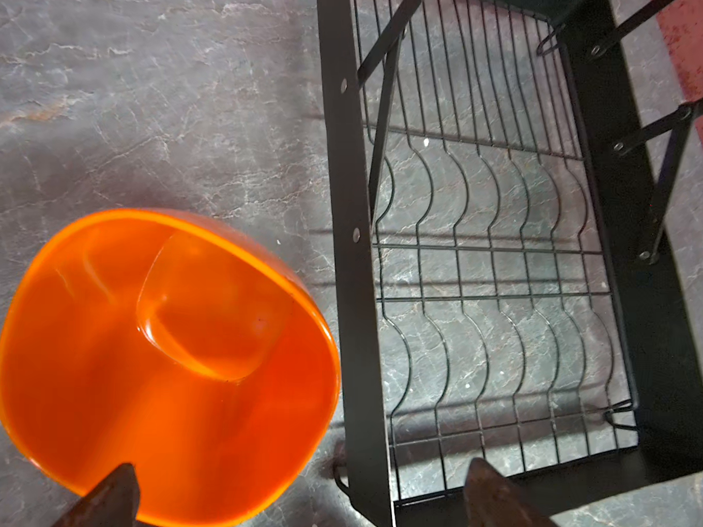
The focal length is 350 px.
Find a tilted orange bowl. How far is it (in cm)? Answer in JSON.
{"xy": [164, 370], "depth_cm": 18.6}
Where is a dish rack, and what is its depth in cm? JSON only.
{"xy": [351, 295], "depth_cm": 21.5}
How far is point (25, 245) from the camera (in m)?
0.208
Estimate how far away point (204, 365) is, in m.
0.196
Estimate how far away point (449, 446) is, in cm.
26.9
